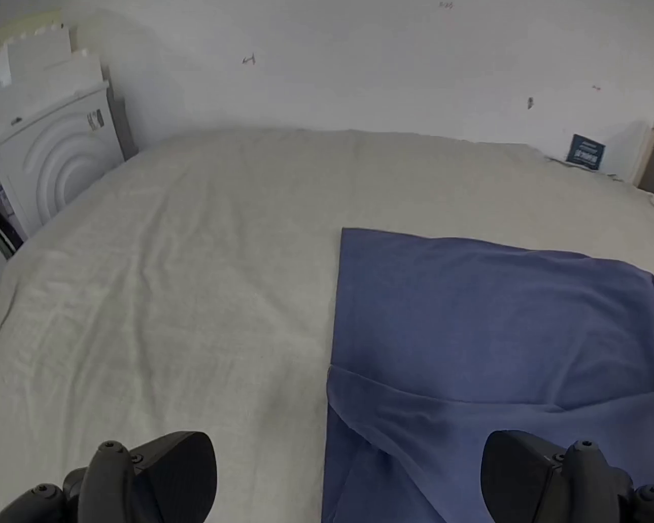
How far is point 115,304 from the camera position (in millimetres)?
315

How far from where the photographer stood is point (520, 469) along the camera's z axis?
0.056 m

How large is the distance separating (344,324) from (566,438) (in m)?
0.248

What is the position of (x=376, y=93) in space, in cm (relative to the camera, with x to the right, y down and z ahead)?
(15.3, -57.1, 86.5)

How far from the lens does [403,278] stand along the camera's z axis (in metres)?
0.321

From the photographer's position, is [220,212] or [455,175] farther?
[455,175]

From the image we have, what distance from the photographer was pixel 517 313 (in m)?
0.275

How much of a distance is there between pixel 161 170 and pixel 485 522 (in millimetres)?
925

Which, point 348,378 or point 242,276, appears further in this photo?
point 242,276

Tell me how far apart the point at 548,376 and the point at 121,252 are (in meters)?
0.606

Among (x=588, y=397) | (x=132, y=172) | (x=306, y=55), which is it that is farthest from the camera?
(x=306, y=55)

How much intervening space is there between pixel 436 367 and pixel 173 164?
81.4 centimetres

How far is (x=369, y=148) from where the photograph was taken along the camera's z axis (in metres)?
0.695

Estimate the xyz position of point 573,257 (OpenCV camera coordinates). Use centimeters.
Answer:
(37.6, -1.9, 33.6)

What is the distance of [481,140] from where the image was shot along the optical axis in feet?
2.890

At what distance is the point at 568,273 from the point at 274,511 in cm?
45.5

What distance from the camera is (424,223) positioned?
1.336 ft

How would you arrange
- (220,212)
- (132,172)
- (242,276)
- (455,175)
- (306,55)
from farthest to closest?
(306,55) → (132,172) → (455,175) → (220,212) → (242,276)

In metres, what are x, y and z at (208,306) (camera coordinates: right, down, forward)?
(-0.134, 0.047, 0.306)

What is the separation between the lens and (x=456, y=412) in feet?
0.661

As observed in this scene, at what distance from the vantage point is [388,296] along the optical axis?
0.303 meters

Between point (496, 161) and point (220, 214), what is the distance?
68.6 cm
